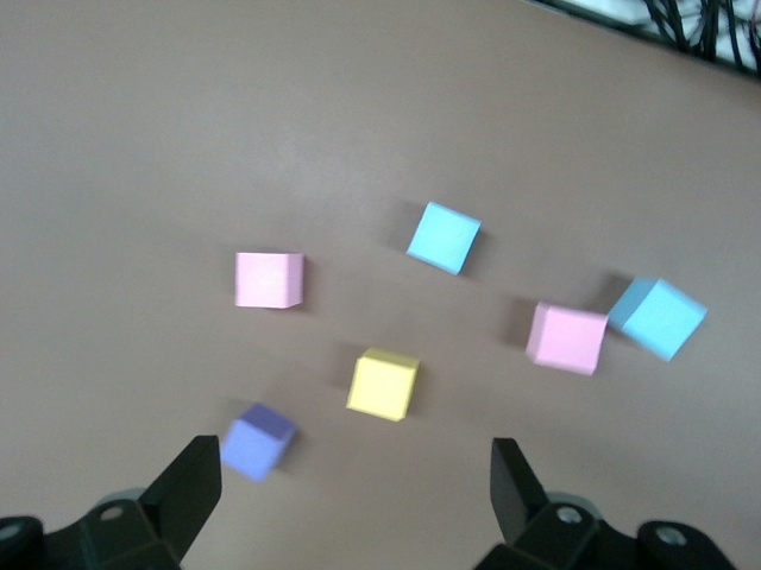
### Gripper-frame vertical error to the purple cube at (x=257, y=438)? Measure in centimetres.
You'd move 14.9 cm down.

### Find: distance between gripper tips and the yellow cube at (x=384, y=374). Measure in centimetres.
About 35.7 cm from the yellow cube at (x=384, y=374).

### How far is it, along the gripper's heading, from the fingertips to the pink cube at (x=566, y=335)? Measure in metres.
Estimated 0.327 m.

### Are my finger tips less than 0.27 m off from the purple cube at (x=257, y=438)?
No

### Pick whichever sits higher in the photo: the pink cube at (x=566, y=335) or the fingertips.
The pink cube at (x=566, y=335) is higher in the photo.

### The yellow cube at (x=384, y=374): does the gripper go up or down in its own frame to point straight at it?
Move the gripper down.

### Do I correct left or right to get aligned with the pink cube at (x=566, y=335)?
Easy: right.

